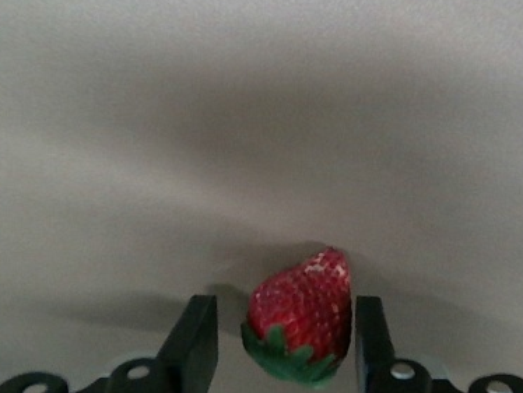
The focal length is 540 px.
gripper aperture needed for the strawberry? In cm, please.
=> 2.9
